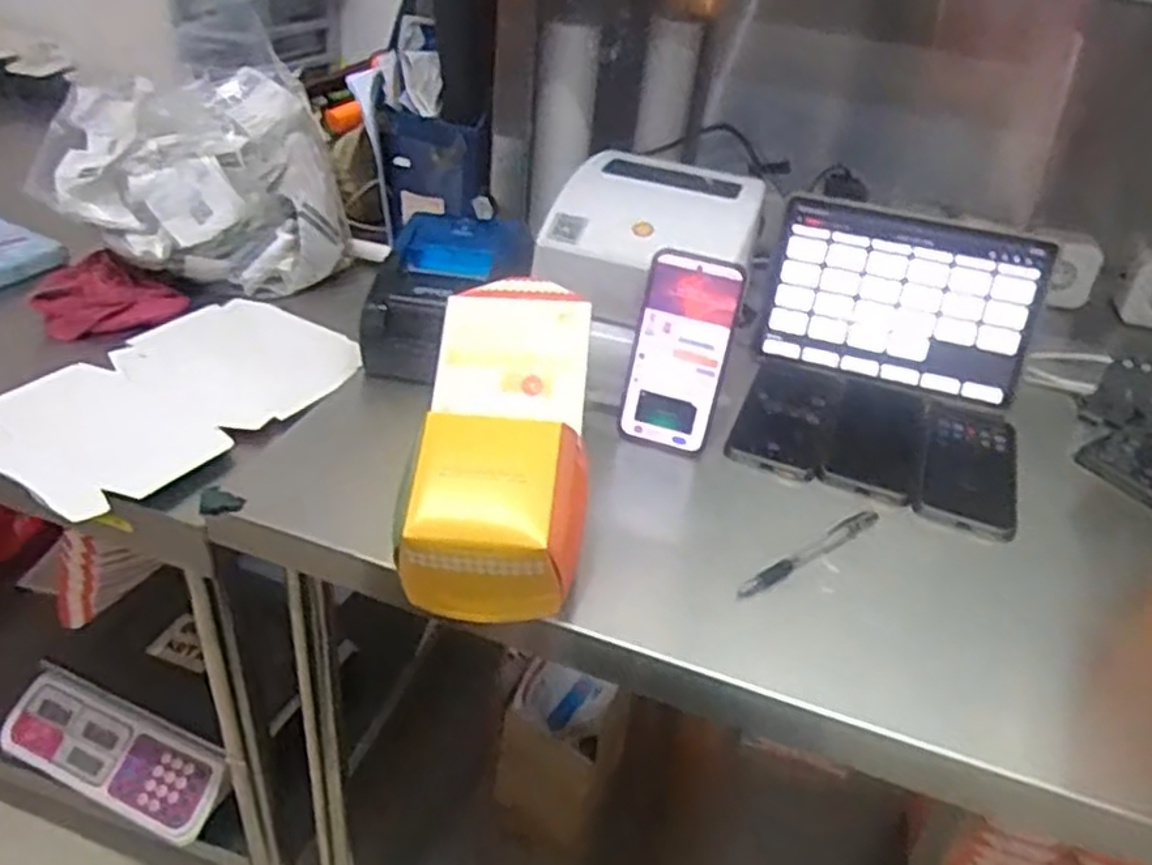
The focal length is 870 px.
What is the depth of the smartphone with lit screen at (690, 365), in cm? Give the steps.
Edges: (702, 257), (658, 447)
True size parallel to the image plane: about 16.3 cm
Size in pixels = sqrt((702 - 658)^2 + (447 - 257)^2) = 195 px
Depth = focal length * true size / size in pixels = 870 * 16.3 / 195 = 72.7 cm
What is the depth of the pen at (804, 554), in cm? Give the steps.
Edges: (737, 598), (876, 511)
True size parallel to the image plane: about 12.4 cm
Size in pixels = sqrt((876 - 737)^2 + (598 - 511)^2) = 164 px
Depth = focal length * true size / size in pixels = 870 * 12.4 / 164 = 65.8 cm
